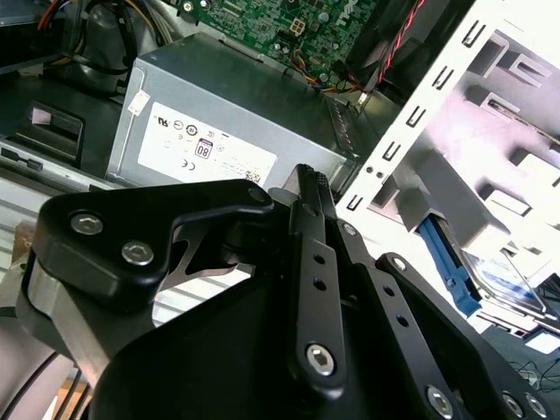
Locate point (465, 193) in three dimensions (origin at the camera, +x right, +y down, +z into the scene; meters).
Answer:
(0.155, -0.014, 0.293)

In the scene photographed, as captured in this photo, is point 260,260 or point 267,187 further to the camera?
point 267,187

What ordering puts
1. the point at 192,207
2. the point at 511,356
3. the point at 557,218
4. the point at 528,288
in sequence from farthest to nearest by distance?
the point at 511,356 → the point at 557,218 → the point at 528,288 → the point at 192,207

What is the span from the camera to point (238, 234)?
10.9 centimetres

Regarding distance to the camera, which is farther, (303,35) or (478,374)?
(303,35)

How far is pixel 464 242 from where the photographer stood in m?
0.263

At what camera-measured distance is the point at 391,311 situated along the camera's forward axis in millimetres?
85

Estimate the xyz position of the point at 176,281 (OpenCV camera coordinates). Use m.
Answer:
(-0.029, 0.020, 0.099)

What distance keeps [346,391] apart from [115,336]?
4.6 centimetres

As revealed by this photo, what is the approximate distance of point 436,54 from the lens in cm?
17.0

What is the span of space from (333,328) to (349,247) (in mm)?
44

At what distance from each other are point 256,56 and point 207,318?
0.294 m

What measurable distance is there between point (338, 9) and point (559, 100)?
232 mm

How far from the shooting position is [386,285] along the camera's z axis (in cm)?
9.6

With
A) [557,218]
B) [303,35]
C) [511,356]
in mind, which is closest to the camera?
[303,35]

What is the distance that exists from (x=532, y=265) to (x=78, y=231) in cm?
53.5

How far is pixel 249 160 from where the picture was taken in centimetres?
21.7

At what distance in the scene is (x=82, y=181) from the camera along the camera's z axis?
0.718 ft

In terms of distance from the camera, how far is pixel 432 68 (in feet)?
0.559

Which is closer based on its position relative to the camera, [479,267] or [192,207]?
[192,207]

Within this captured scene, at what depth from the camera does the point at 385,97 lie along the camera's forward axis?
246 mm

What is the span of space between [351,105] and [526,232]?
0.282 m

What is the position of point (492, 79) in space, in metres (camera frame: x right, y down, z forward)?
(0.198, -0.122, 0.327)
